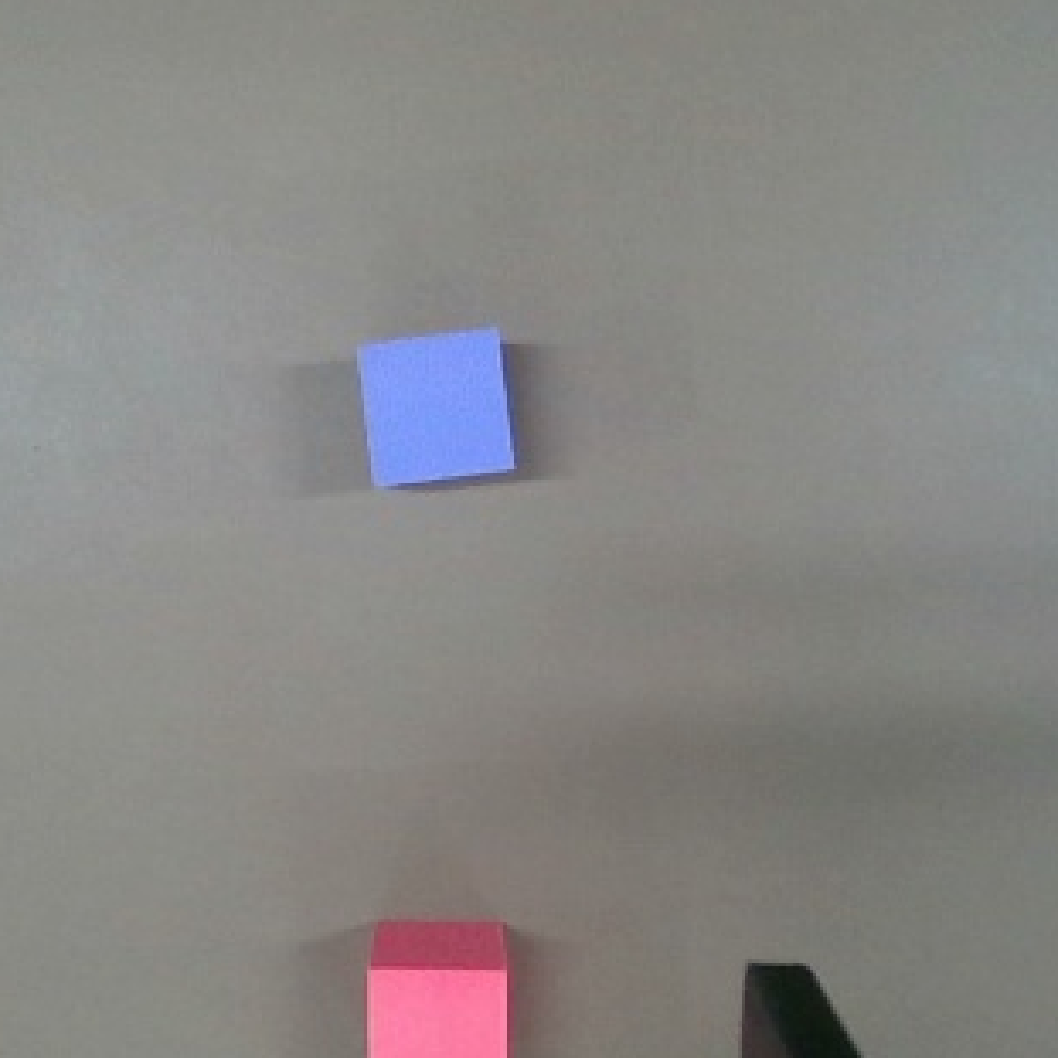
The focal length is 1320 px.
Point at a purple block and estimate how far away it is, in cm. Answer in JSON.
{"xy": [437, 389], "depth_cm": 55.2}
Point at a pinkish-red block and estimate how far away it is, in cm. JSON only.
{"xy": [437, 988], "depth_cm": 57.7}
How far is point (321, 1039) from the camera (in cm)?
63.6
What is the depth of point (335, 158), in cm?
60.6
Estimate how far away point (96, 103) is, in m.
0.605
